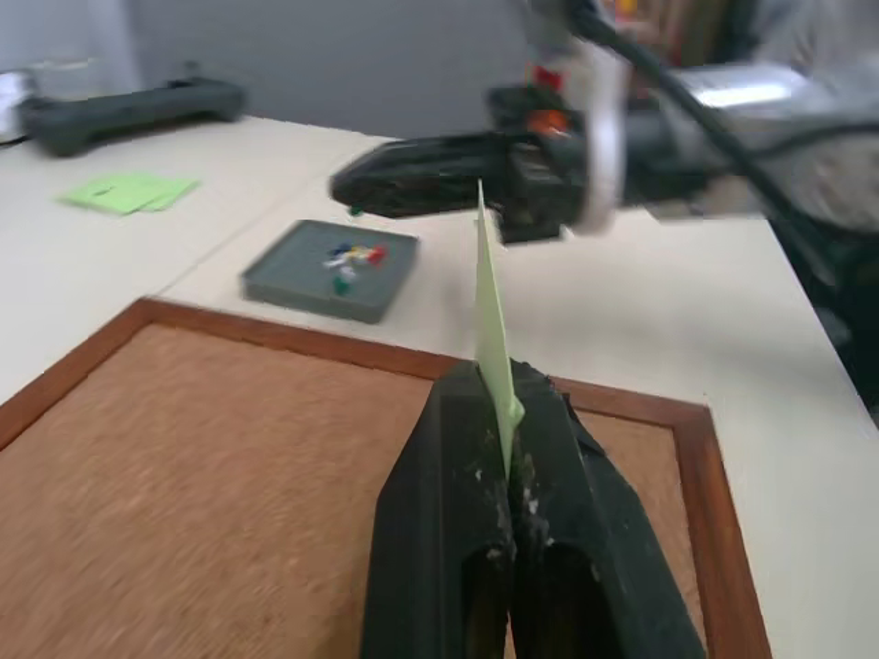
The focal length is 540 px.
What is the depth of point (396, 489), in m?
0.07
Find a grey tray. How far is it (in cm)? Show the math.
Pixel: (289, 278)
Edges: (261, 256), (403, 282)
Span in the image = √((403 − 261)² + (282 − 256)²) = 144 px
True span ≈ 9.2 cm
Distance from the camera = focal length × true span ÷ span in the image = 540 × 9.2 ÷ 144 = 34.5 cm
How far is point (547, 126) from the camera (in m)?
0.21
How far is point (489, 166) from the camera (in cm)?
22.1
